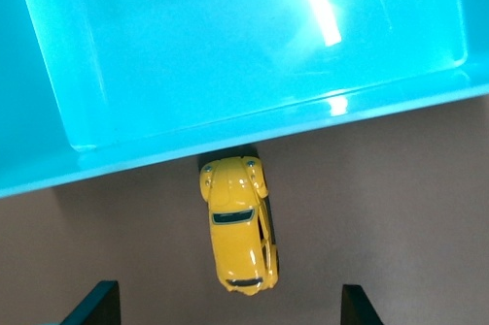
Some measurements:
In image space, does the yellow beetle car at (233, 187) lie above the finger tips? Yes.
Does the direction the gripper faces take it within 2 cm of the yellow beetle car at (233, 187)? no
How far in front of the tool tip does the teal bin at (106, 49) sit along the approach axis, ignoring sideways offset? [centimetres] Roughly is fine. Roughly 13 cm ahead of the tips.
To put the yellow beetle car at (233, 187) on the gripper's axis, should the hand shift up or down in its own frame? The gripper should go up.
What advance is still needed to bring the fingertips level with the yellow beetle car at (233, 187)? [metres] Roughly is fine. 0.11 m ahead.
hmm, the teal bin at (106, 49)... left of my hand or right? Left, I think.
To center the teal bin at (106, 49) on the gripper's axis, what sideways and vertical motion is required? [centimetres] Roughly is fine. It's 10 cm to the left and 14 cm up in the gripper's frame.
